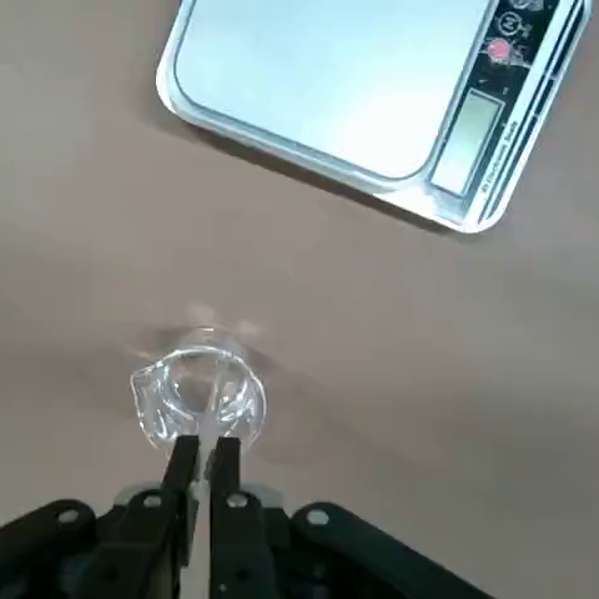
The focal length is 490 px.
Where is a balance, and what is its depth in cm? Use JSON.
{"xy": [371, 87], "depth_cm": 24.5}
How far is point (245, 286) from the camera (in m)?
0.289
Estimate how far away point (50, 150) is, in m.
0.278
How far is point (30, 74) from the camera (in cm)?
27.3
